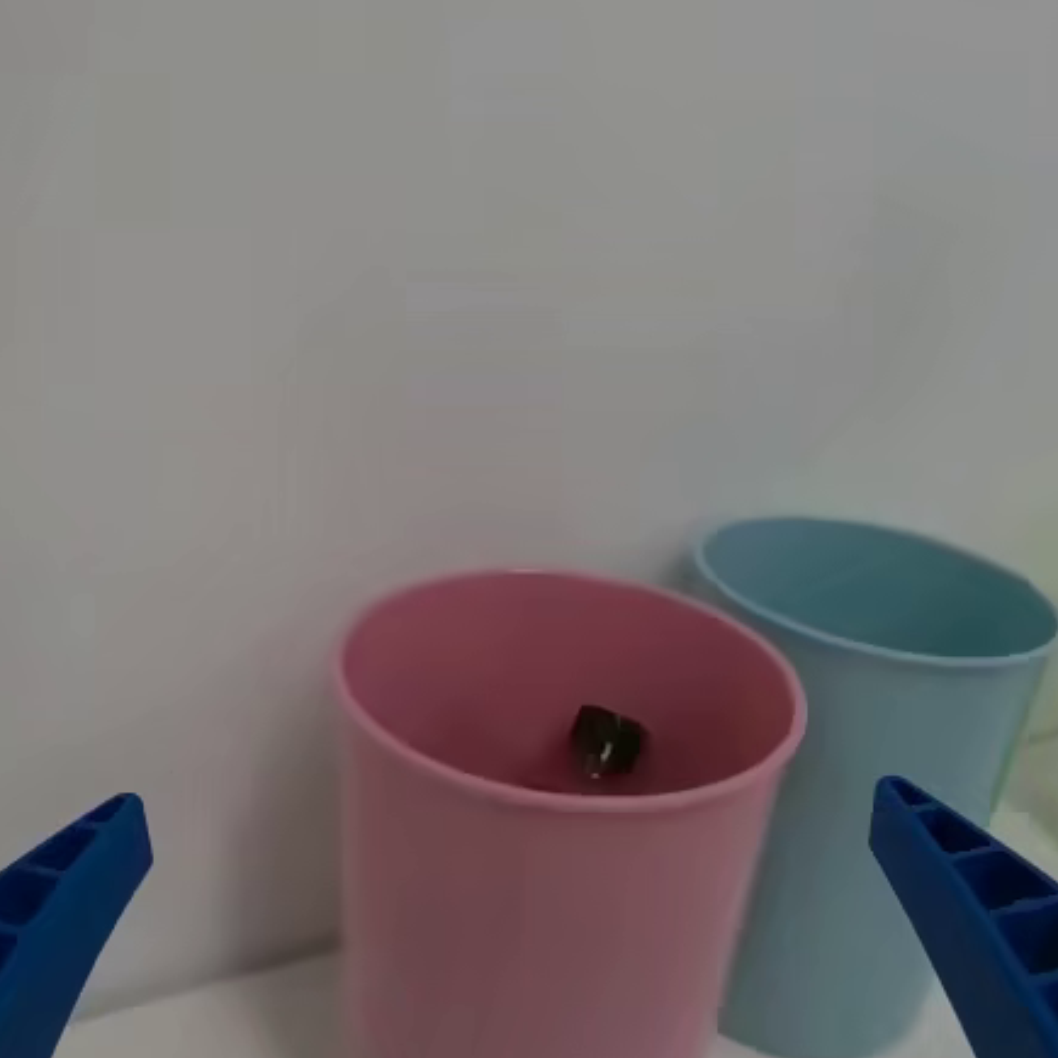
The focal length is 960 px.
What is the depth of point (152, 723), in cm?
40.4
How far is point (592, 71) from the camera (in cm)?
39.0
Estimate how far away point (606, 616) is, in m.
0.41
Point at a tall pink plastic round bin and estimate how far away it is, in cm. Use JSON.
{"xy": [567, 930], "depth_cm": 28.4}
